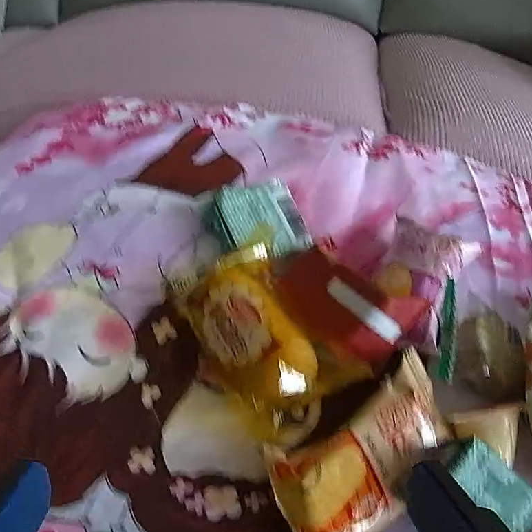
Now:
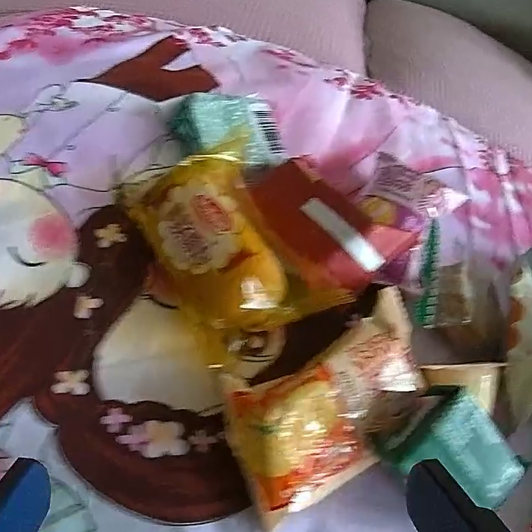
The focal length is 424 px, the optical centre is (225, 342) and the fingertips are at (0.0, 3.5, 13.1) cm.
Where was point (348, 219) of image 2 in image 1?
[366, 296]
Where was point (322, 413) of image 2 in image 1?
[352, 473]
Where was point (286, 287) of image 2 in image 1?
[317, 365]
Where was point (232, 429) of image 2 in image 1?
[277, 491]
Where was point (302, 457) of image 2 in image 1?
[338, 510]
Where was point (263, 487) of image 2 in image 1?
out of view
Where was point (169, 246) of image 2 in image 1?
[213, 342]
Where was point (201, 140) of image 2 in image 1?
[233, 238]
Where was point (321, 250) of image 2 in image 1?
[345, 328]
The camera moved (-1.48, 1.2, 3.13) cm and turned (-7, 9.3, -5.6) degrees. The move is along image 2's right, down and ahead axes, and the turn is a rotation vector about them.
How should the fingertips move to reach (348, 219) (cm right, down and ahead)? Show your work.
In image 1: (366, 296)
Lens distortion: small
With the camera's turn undone = (366, 296) rotated by (7, -9.3, 5.6) degrees = (301, 256)
Parallax in x = 301 - 348 = -47 px
Pixels from centre = 301 - 225 = 76 px
Depth = (focal length · move right - pixels from centre · move ahead) / parallax = (424 · (-1.48) - 76 · 3.13) / (-47) = (-627.52 - 237.88) / (-47) = -865.4 / (-47) = 18.4 cm
Right of the camera ≈ 5.7 cm
Down from the camera ≈ -5.7 cm
From the fingertips = (right, down, depth) - fingertips = (5.7, -5.7, 18.4) - (0.0, 3.5, 13.1) = (5.7, -9.2, 5.3) cm
Between the fingers? no
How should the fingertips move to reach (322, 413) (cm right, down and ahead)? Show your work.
In image 1: (352, 473)
Lens distortion: too large to triangulate
Depth by eye ≈ 14.9 cm
Right of the camera = (x - centre x) · depth / focal length = (322 - 225) · 14.9 / 424 = 3.4 cm
Down from the camera = (y - centre y) · depth / focal length = (413 - 342) · 14.9 / 424 = 2.5 cm
From the fingertips = (right, down, depth) - fingertips = (3.4, 2.5, 14.9) - (0.0, 3.5, 13.1) = (3.4, -1.0, 1.8) cm
Between the fingers? no
